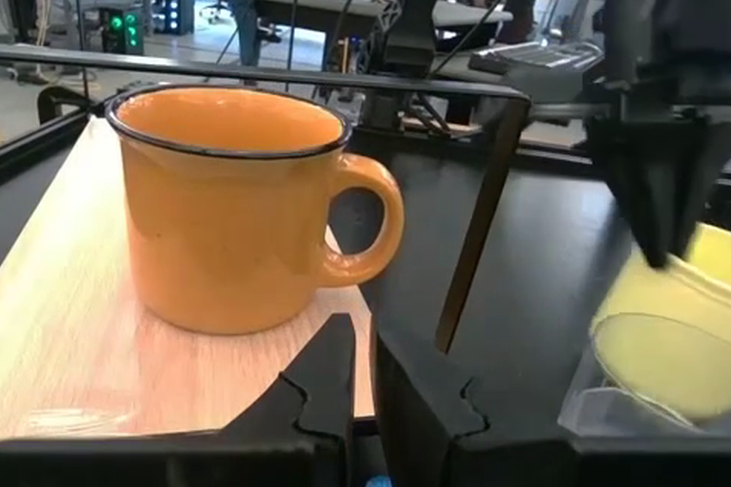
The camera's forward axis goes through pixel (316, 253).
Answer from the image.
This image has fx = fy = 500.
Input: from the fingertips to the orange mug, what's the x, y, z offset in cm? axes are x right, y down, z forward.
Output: (-4.4, -3.9, 8.8)
